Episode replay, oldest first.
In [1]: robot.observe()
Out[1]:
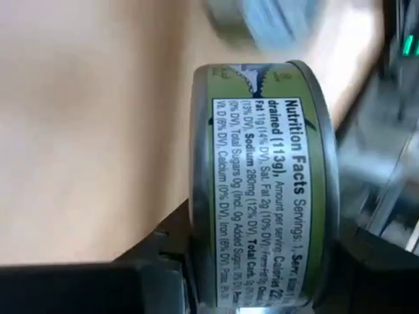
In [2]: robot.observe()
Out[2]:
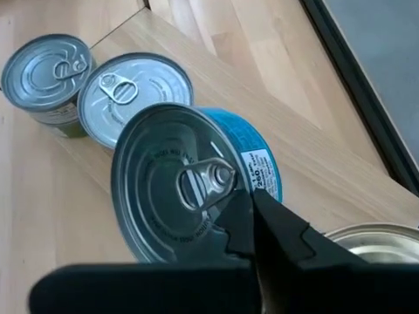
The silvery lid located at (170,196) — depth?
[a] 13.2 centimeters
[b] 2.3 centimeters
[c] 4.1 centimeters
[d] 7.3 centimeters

a

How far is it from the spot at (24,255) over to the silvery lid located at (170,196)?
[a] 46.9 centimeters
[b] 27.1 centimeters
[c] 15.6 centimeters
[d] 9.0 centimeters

b

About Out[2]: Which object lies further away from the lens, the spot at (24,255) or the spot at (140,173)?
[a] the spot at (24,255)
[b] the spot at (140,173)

a

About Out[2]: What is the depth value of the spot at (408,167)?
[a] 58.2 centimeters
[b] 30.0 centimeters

b

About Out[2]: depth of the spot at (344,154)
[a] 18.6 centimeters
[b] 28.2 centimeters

b

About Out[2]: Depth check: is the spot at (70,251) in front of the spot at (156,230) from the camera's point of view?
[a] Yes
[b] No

b

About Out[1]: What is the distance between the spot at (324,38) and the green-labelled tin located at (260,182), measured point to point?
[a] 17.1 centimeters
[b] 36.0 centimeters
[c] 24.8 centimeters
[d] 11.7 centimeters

b

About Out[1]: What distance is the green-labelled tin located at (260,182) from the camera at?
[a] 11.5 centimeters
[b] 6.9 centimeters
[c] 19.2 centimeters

b

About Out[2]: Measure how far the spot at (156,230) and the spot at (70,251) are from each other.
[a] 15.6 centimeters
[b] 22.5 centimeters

b

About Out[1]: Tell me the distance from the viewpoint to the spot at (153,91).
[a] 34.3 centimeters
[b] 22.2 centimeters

b

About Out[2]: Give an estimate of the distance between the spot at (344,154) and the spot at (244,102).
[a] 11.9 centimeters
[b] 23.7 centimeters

a

